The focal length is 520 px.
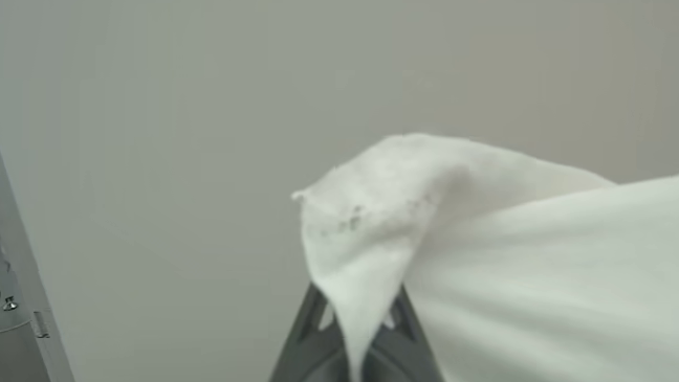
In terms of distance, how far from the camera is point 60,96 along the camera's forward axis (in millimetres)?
436

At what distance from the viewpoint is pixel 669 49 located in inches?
16.23

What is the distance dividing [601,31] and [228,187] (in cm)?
33.3

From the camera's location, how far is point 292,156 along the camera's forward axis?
44.8cm

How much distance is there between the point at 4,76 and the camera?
1.425 feet

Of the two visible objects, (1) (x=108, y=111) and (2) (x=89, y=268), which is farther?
(2) (x=89, y=268)

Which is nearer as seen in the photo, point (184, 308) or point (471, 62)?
point (471, 62)

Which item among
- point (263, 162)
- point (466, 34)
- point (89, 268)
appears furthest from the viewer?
point (89, 268)

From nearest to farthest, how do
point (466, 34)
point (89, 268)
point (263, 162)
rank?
point (466, 34), point (263, 162), point (89, 268)

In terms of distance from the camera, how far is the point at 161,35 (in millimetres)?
418

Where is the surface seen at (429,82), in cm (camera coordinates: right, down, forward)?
(7.3, -8.9, 42.5)

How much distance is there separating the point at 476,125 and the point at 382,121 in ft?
0.256

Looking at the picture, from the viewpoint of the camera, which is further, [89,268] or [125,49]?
[89,268]

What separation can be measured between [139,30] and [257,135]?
0.124 m

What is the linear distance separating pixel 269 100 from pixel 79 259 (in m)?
0.250

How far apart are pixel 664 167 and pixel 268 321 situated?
39.1cm

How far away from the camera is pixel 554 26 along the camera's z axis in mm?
409

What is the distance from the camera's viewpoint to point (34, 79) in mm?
432

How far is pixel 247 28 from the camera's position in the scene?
1.364ft

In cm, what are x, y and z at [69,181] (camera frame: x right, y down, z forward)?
(-24.7, -0.9, 46.4)

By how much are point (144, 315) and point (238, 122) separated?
0.230 meters

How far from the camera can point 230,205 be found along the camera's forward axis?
466 millimetres

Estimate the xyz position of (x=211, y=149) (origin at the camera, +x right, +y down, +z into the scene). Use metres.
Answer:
(-0.112, -0.036, 0.448)
